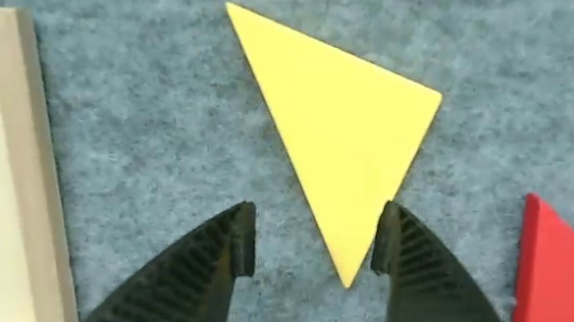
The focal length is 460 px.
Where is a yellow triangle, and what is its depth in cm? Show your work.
Pixel: (352, 119)
Opposite edges: (285, 146), (425, 87)
Size in pixels = sqrt((425 - 285)^2 + (146 - 87)^2) = 152 px
Physical size ≈ 4.5 cm
Depth = focal length * physical size / size in pixels = 460 * 4.5 / 152 = 13.6 cm
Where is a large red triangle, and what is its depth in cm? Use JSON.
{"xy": [556, 320], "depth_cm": 14.5}
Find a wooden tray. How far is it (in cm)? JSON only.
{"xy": [10, 284], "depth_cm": 15.6}
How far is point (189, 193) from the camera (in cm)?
14.9
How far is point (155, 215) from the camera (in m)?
0.15
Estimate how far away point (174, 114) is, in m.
0.14
